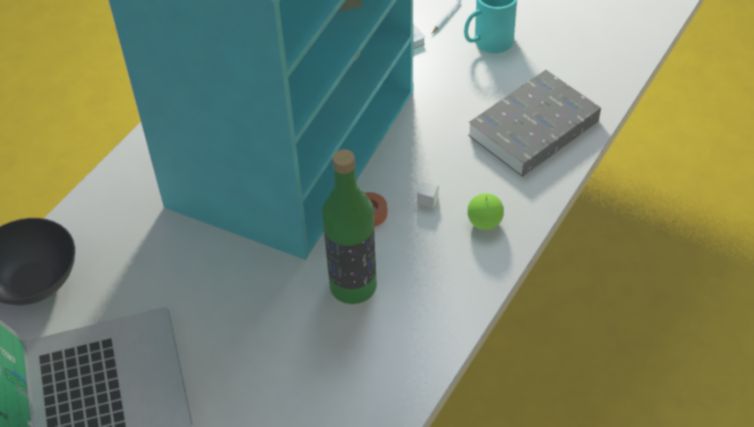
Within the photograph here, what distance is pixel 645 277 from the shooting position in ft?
8.853

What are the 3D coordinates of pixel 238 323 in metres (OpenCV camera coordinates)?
(-0.216, 0.172, 1.806)

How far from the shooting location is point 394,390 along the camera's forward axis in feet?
5.644

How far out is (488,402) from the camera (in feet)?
8.193

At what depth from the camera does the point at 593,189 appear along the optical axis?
2875mm

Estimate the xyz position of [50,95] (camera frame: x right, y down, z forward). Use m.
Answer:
(-0.889, -0.320, 3.143)

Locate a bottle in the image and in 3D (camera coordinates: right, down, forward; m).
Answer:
(349, 235), at (-0.040, 0.032, 1.689)

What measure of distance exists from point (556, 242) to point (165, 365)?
1.279 meters

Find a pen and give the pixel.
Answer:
[445,16]

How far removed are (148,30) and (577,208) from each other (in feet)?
4.855

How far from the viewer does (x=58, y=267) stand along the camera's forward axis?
187.9 centimetres

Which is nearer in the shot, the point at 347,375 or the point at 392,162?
the point at 347,375

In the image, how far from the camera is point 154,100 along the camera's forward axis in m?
1.744

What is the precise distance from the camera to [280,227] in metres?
1.843

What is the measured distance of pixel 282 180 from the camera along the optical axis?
5.726 ft

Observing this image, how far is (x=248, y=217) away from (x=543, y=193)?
500mm

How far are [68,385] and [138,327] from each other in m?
0.137

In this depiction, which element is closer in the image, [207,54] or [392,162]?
[207,54]

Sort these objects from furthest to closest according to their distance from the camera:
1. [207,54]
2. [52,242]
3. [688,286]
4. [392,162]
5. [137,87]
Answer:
[688,286]
[392,162]
[52,242]
[137,87]
[207,54]
